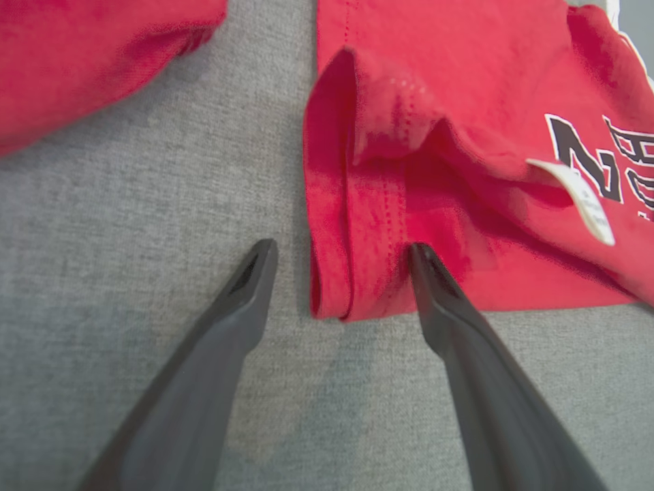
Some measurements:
(1) Compute the depth difference, the surface at <559, 46> minus the surface at <85, 206>.
Solution: 10.8 cm.
(2) Identify whichever of the surface at <281, 376> and the surface at <151, 43> lies farther from the camera.
Solution: The surface at <281, 376>.
(3) Give the depth of the surface at <122, 196> relative to the camera.
Solution: 8.0 cm.
(4) Estimate how far from the lens the surface at <102, 252> is.
Solution: 7.7 cm.
(5) What is the distance between the surface at <151, 43> and the surface at <102, 252>, measured point to point?
Solution: 4.7 cm.
(6) From where this photo was taken, how far away is the surface at <68, 427>?
Solution: 7.1 cm.
(7) Give me the direct distance from the surface at <559, 46> to the surface at <281, 376>.
Solution: 23.3 cm.
